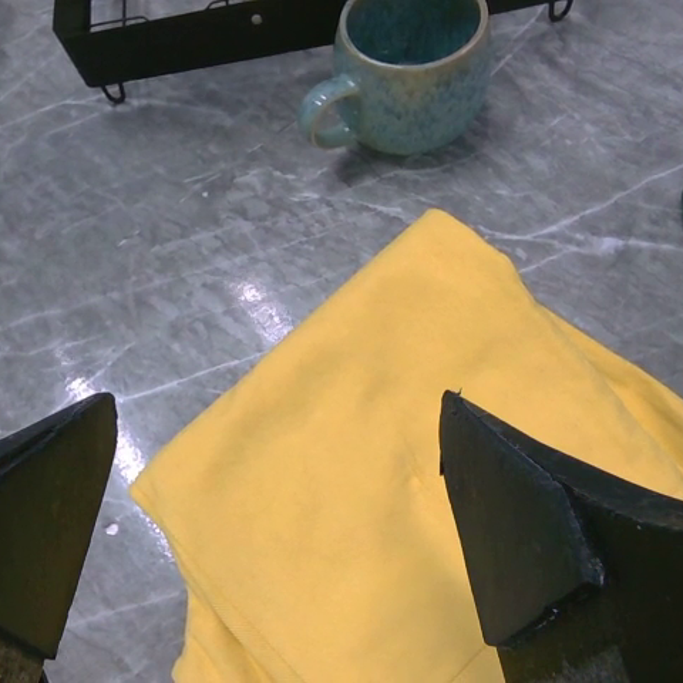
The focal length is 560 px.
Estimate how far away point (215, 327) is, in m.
0.381
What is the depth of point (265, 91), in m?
0.456
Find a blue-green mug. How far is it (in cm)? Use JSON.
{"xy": [403, 71], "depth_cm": 33.3}
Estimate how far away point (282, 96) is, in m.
0.451
